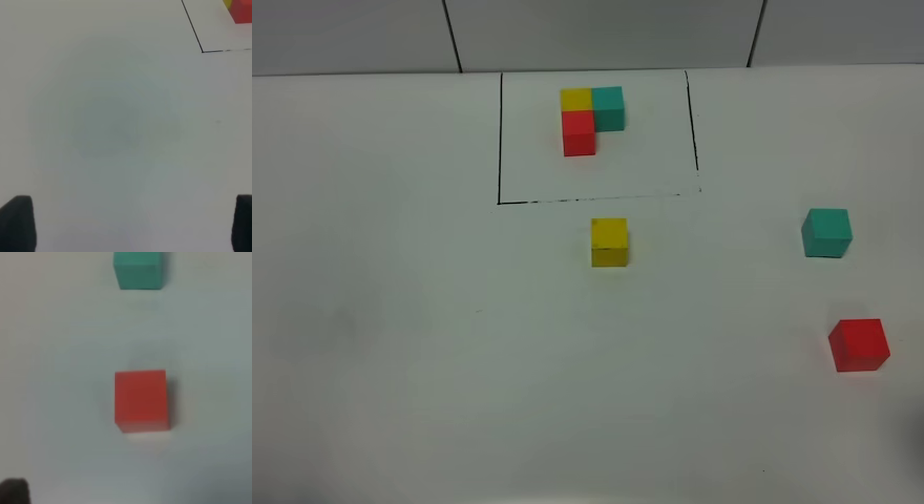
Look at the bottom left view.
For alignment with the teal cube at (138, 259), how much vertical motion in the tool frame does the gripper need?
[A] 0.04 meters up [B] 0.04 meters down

A

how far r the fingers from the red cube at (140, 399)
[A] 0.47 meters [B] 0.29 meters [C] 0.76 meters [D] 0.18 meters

D

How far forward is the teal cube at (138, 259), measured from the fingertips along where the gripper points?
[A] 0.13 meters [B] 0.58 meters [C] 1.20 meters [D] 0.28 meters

D

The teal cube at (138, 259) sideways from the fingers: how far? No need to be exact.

0.01 meters to the left

